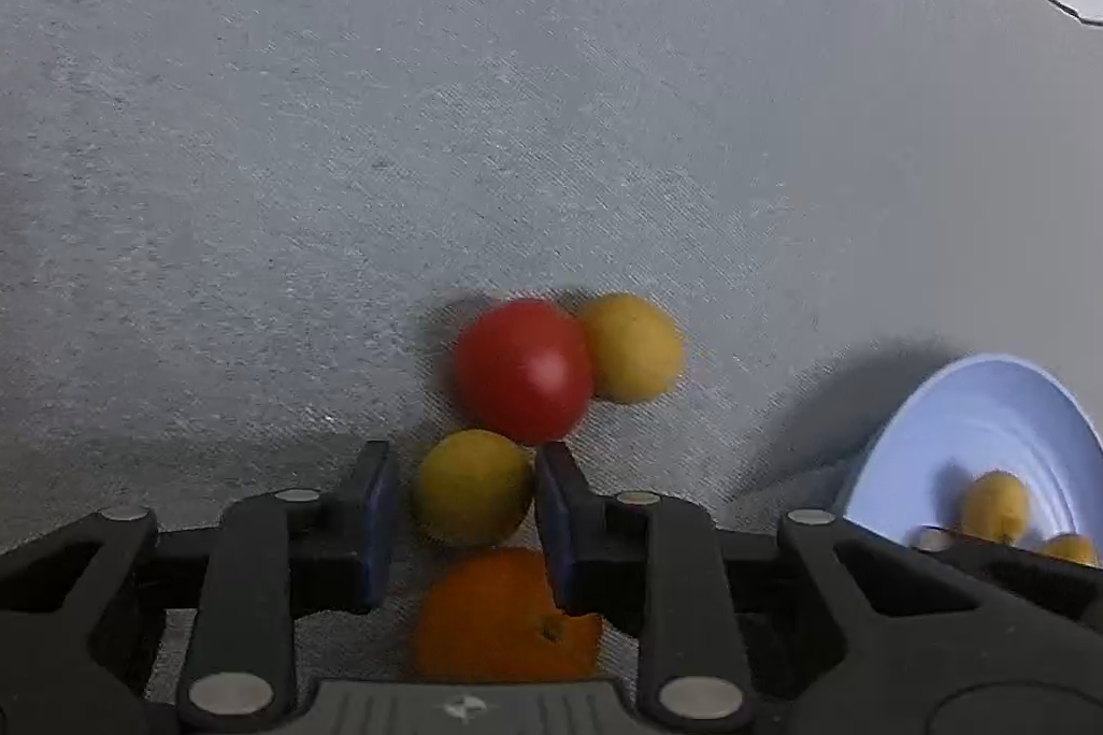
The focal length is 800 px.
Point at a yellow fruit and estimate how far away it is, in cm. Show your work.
Pixel: (474, 488)
Opposite edges: (466, 550), (477, 429)
Apparent size = sqrt((477 - 466)^2 + (550 - 429)^2) = 121 px
Real size: about 2.5 cm
Distance = focal length * real size / apparent size = 800 * 2.5 / 121 = 16.5 cm
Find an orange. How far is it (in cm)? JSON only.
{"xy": [499, 617], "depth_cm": 14.2}
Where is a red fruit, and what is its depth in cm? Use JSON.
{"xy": [526, 373], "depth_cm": 16.9}
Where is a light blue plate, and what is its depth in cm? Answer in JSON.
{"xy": [1020, 411], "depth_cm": 22.8}
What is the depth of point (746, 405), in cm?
21.0
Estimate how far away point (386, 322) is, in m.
0.180
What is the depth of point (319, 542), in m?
0.101
